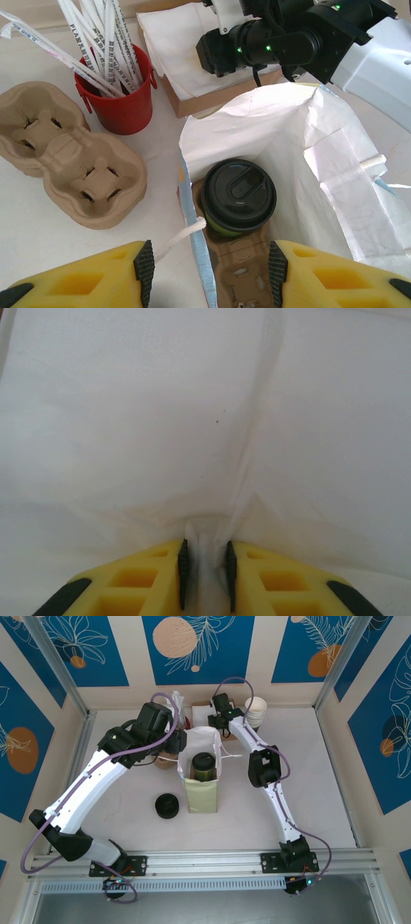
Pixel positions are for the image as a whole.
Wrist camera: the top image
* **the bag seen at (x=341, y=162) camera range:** 210 mm
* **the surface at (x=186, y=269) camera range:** 385 mm
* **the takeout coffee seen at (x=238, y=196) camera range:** 306 mm
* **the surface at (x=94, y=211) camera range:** 329 mm
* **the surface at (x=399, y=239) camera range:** 179 mm
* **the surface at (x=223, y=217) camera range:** 301 mm
